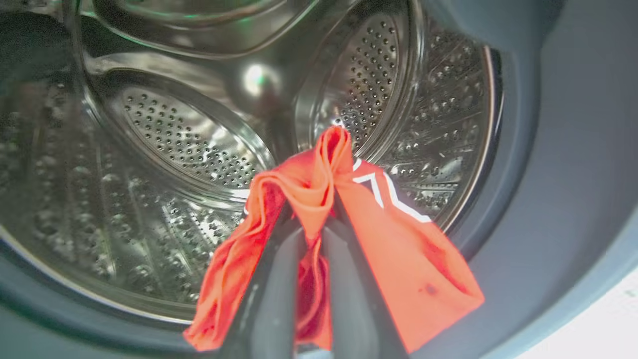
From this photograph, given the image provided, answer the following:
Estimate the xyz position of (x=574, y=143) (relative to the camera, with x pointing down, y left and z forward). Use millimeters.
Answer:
(-12, -104, 93)

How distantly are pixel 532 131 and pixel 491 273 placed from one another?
3.78 inches

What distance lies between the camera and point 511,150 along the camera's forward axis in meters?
0.130

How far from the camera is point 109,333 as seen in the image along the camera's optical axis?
0.590ft

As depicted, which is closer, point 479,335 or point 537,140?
point 537,140

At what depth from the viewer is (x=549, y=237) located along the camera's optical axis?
0.118m

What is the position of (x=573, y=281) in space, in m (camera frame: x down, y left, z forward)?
(0.050, -0.120, 0.107)

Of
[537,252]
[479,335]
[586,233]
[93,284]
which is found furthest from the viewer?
[93,284]

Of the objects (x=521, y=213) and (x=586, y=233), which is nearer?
(x=586, y=233)

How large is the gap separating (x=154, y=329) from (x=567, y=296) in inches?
11.36

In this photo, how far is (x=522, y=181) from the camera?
12.9cm

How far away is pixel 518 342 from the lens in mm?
134

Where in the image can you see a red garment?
(398,250)

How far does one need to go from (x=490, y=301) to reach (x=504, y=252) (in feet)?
0.113

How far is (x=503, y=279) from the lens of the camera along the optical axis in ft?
0.481

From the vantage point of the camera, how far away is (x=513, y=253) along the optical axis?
0.463 feet

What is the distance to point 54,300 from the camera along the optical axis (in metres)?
0.156

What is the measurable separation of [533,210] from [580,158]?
0.043m
